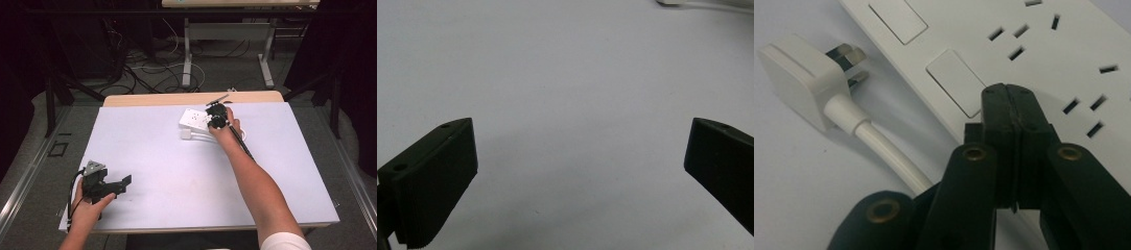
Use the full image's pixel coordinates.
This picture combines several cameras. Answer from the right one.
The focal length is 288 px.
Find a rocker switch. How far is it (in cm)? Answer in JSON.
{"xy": [954, 81], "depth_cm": 11.9}
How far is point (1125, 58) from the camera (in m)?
0.118
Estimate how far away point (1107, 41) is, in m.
0.121
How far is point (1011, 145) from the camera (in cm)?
7.6
